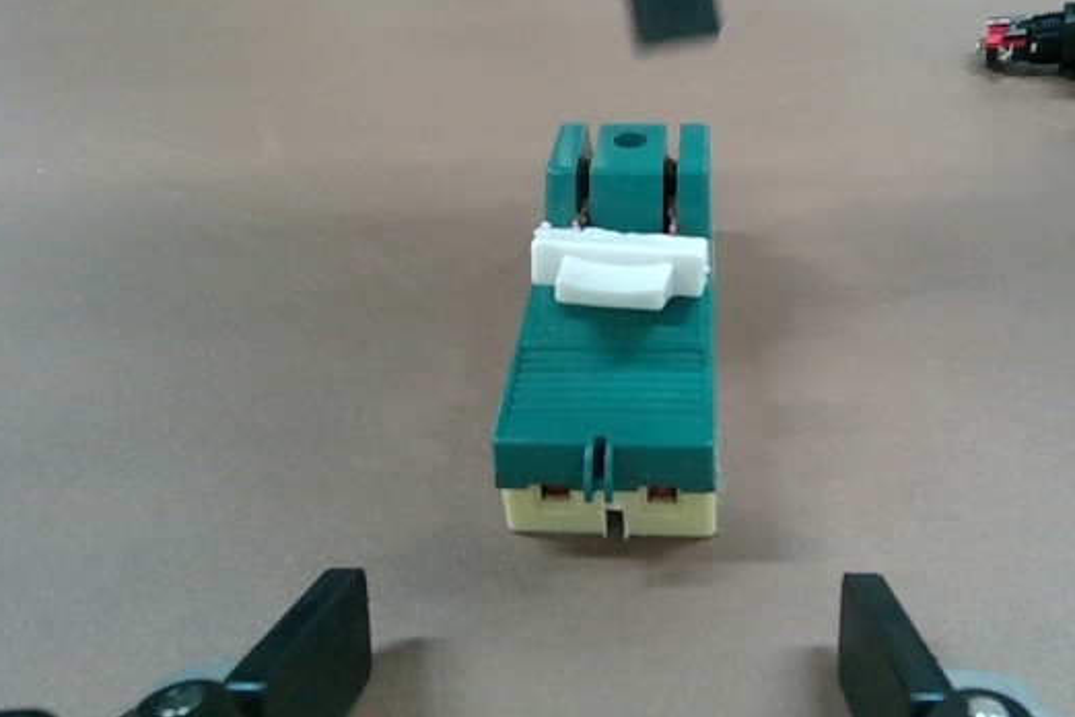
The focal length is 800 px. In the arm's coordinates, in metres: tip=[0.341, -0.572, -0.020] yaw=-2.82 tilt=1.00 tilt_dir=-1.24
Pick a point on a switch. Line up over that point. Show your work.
Switch: pixel (610, 392)
Going straight down, the gripper lands at: (603, 617)
Gap right in the picture ≈ 0.003 m
Gap up in the picture ≈ 0.028 m
Picture right, in the arm's axes = (cos(yaw), sin(yaw)) = (cos(-2.82), sin(-2.82)) = (-0.949, -0.316)
Picture up, in the arm's axes = (-sin(yaw), cos(yaw)) = (0.316, -0.949)
Move = gap right * picture right + gap up * picture up = 0.003 * (-0.949, -0.316) + 0.028 * (0.316, -0.949) = (0.006, -0.028) m
New position = tip + move = (0.341, -0.572) + (0.006, -0.028) = (0.347, -0.600) m
Length of the move = sqrt(0.006^2 + (-0.028)^2) = 0.029 m
Lined up before the move (within 0.02 m)? 0.029 >= 0.02, so no
